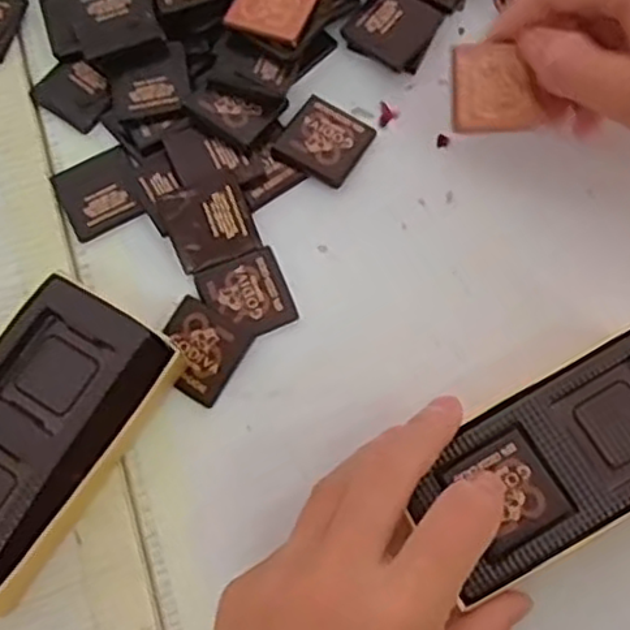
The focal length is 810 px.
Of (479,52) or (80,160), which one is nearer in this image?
(479,52)

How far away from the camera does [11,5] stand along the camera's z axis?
15.07 inches

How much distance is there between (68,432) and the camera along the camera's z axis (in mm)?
282

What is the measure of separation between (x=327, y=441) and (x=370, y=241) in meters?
0.09

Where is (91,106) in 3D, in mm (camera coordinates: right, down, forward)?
(-100, -93, 368)

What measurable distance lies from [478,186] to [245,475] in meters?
0.15

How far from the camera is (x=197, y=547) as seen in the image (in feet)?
1.01

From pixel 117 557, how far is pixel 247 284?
0.12 metres

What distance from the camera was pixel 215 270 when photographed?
0.34m

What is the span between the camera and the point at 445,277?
33.2 cm

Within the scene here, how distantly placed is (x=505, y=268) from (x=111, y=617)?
203mm

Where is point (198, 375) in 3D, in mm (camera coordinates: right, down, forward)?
(-45, 24, 320)

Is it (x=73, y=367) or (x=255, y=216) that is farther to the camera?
(x=255, y=216)

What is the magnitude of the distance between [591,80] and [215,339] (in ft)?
0.55

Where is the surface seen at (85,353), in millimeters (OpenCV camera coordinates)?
(-83, 14, 297)

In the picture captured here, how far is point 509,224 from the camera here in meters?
0.34

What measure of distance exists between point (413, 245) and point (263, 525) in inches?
5.03

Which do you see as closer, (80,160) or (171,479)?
(171,479)

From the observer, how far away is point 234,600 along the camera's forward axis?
245 millimetres

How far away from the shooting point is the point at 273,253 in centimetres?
33.9

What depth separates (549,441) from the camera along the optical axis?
0.918 ft
